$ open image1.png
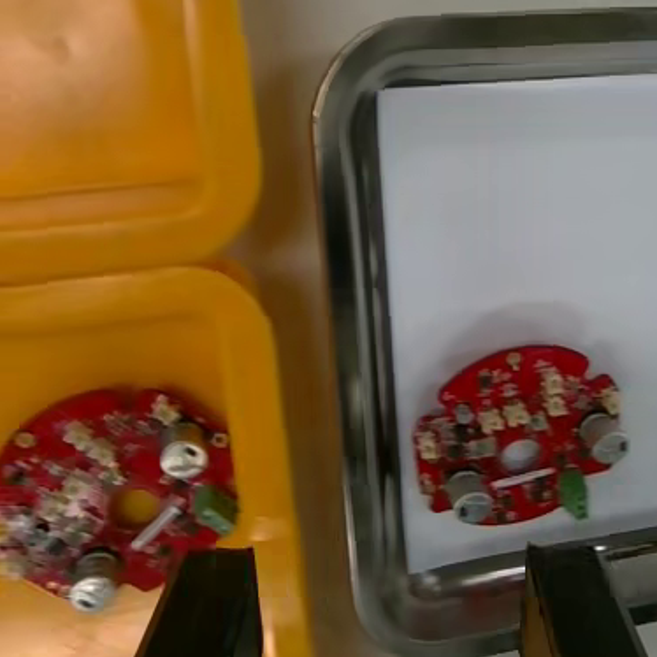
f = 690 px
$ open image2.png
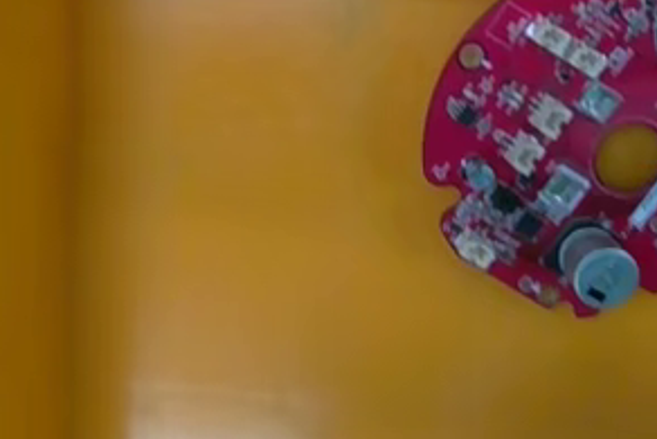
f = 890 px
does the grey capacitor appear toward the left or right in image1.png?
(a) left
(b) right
b

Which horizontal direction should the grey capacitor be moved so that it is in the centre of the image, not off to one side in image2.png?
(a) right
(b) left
b

